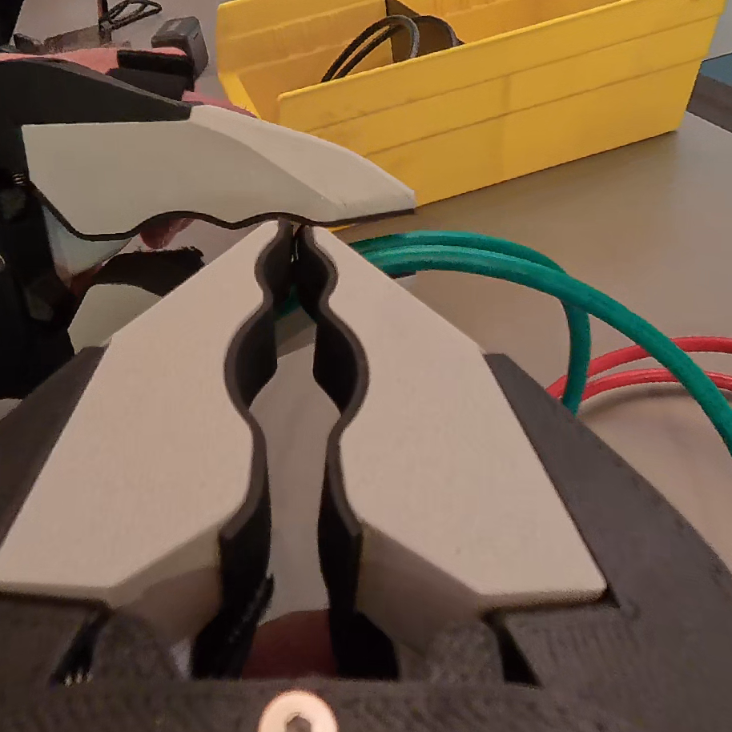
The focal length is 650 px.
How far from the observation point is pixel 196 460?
0.077 metres

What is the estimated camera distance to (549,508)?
0.077m

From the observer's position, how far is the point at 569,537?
75mm

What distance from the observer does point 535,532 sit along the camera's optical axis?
2.94 inches

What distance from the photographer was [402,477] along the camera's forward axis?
3.09 inches

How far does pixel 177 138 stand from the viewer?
0.137m

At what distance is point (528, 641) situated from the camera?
2.57 inches

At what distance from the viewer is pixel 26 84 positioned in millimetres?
132

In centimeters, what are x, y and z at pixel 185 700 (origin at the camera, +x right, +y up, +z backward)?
(-1.5, -2.6, -5.4)

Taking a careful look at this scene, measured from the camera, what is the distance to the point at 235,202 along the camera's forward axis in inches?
5.65
